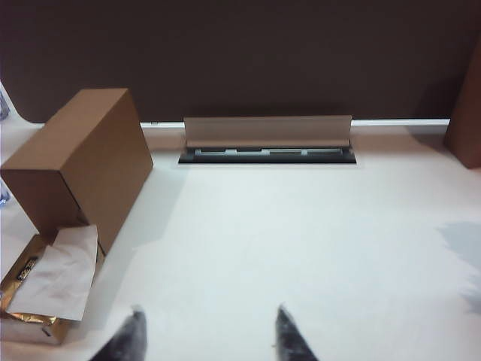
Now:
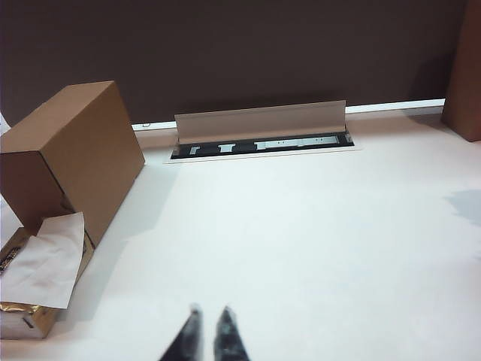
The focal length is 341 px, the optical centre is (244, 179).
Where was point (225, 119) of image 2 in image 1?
[232, 126]
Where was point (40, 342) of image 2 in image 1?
[56, 348]
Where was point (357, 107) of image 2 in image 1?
[362, 120]
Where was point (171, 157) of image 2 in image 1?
[179, 161]
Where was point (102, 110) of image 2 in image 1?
[116, 120]
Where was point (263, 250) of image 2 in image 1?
[264, 270]
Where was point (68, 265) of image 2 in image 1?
[82, 278]
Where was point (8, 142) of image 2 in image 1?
[26, 155]
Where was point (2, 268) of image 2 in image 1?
[21, 278]
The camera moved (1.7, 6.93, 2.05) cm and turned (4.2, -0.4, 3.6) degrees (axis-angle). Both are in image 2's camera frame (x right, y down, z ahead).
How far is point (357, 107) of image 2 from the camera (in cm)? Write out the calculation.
Same point in image 1: (362, 120)
Lens distortion: small
With the camera's turn undone = (362, 120) rotated by (-4.2, 0.4, -3.6) degrees = (360, 138)
Parallax in y = 138 - 107 = 31 px
Pixels from centre = 138 - 179 = -41 px
Depth = (focal length · move down - pixels from centre · move ahead) / parallax = (341 · 6.93 - (-41) · 2.05) / 31 = (2363.13 - (-84.05)) / 31 = 2447.18 / 31 = 78.9 cm
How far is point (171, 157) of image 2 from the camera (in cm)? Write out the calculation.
Same point in image 1: (179, 161)
Lens distortion: small
With the camera's turn undone = (179, 161) rotated by (-4.2, 0.4, -3.6) degrees = (181, 190)
Parallax in y = 190 - 157 = 33 px
Pixels from centre = 190 - 179 = 11 px
Depth = (focal length · move down - pixels from centre · move ahead) / parallax = (341 · 6.93 - 11 · 2.05) / 33 = (2363.13 - 22.55) / 33 = 2340.58 / 33 = 70.9 cm
